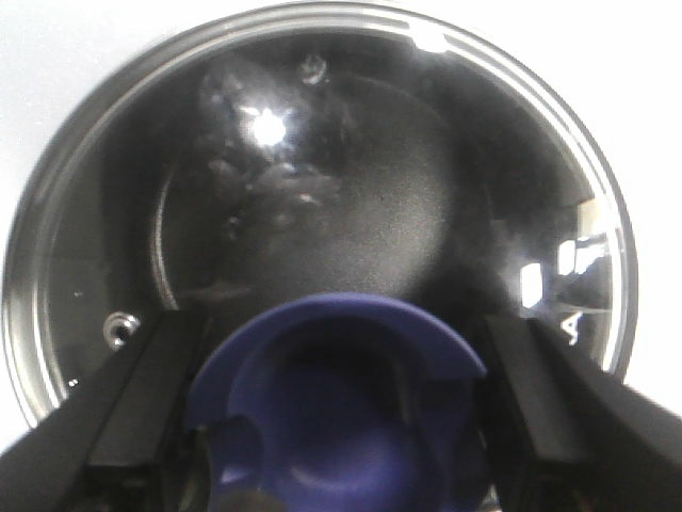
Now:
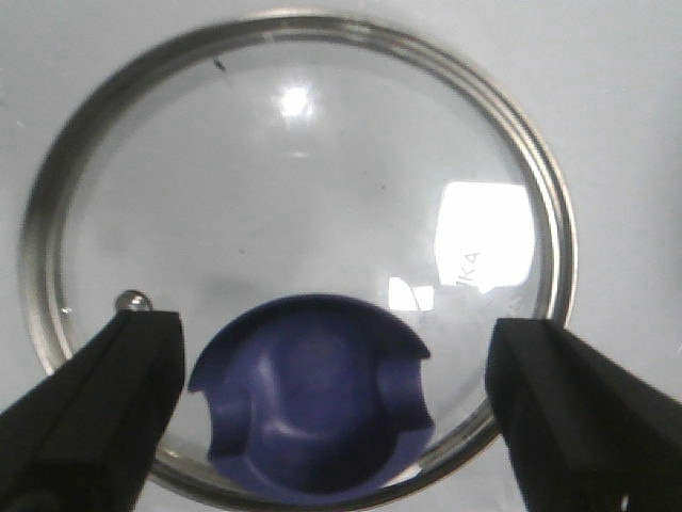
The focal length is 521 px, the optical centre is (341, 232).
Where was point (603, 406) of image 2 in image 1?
on the gripper
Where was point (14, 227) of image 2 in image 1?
out of view
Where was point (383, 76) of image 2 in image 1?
out of view
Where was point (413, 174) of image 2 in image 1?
out of view
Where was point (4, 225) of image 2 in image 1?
out of view
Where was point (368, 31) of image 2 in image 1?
out of view
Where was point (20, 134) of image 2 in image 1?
out of view
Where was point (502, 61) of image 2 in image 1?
out of view
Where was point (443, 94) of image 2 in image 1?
out of view
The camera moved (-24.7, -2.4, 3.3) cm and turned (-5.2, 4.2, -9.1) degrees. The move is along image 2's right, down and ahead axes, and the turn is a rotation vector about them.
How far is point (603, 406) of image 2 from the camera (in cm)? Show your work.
In image 1: it moves with the camera, so can't triangulate
Estimated depth ≈ 8.1 cm
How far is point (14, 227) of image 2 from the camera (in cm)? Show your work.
In image 1: out of view, so can't triangulate
Estimated depth ≈ 15.9 cm
